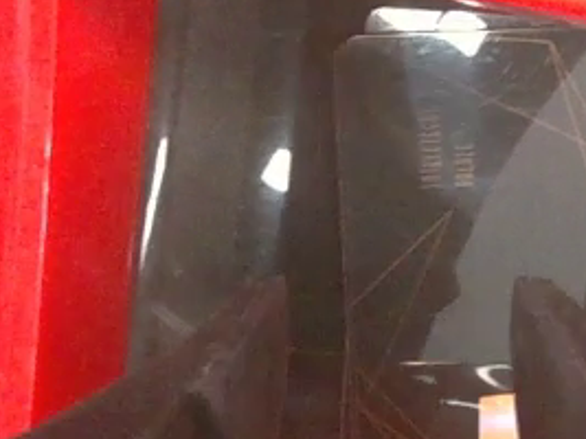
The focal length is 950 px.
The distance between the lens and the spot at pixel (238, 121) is 19 cm.
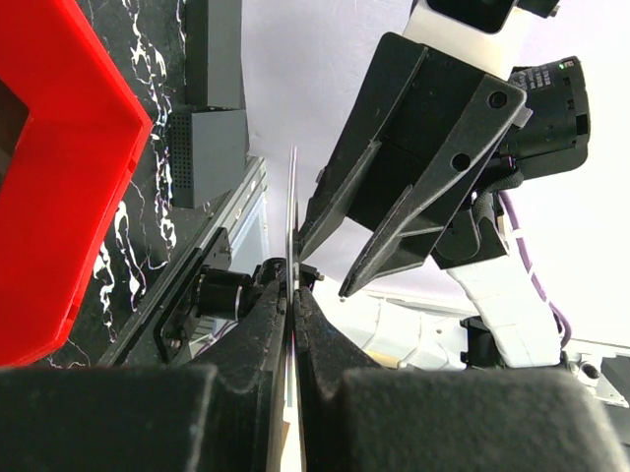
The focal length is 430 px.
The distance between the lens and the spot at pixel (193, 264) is 52 cm.
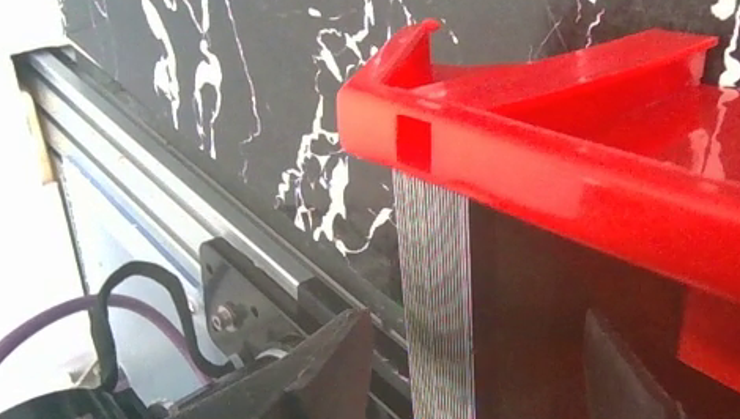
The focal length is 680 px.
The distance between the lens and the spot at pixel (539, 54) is 17 cm.
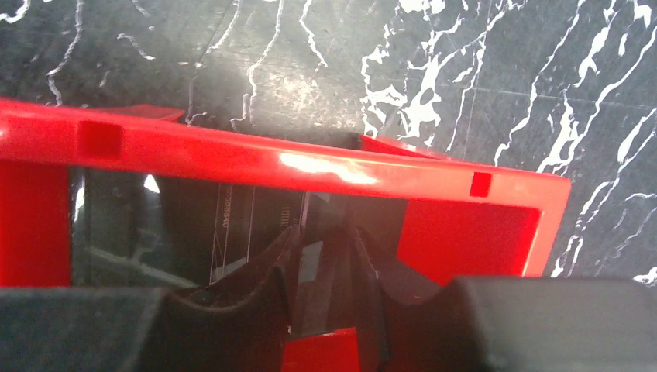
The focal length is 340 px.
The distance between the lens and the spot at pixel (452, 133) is 18 cm.
